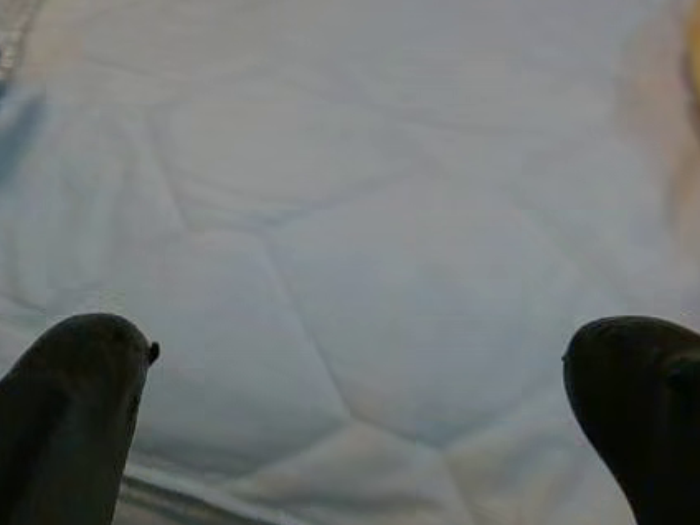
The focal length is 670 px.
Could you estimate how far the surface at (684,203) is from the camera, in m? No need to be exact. ~0.28 m
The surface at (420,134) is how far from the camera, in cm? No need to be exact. ~32 cm
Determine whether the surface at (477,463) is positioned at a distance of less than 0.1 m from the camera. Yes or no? no
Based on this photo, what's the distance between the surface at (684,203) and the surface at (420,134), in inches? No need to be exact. ~5 in
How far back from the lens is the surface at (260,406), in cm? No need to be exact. ~26 cm
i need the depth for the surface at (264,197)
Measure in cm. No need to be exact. ~31 cm
